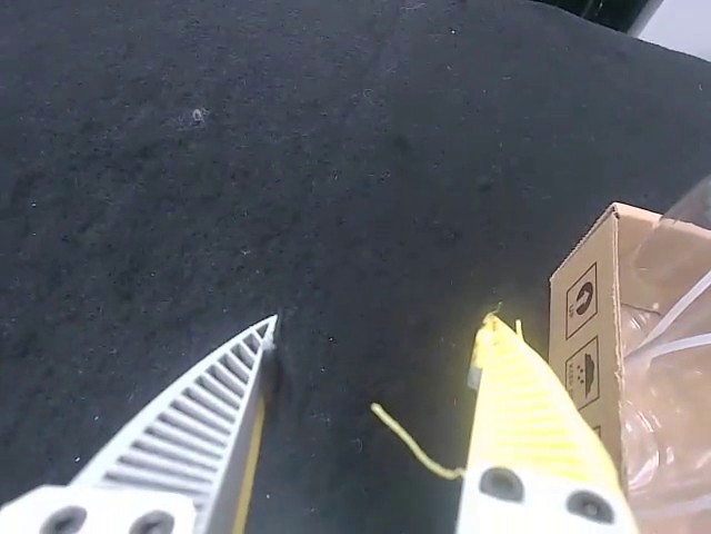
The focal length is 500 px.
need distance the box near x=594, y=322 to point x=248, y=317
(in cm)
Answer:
12.7 cm or so.
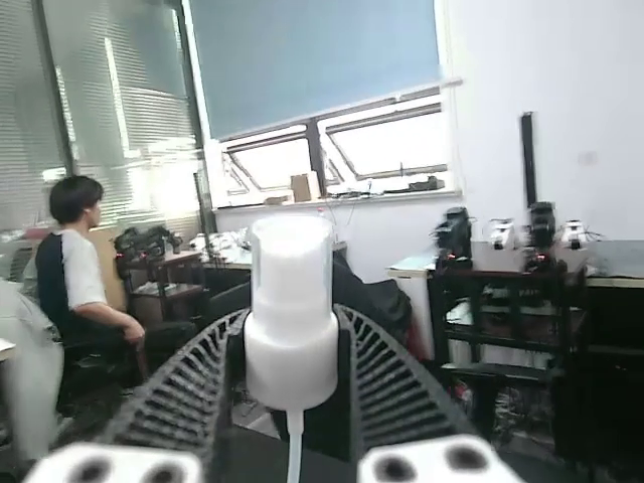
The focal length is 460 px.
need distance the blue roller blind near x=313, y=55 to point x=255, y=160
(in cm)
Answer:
82.5 cm or so.
